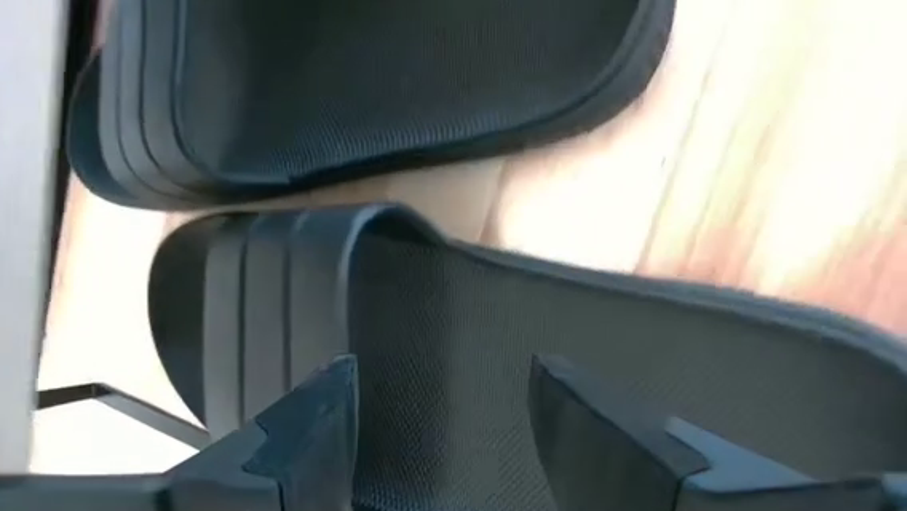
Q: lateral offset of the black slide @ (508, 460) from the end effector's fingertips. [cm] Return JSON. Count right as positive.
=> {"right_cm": 2.5}
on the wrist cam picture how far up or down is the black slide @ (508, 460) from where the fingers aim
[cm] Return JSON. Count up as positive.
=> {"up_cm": -5.3}
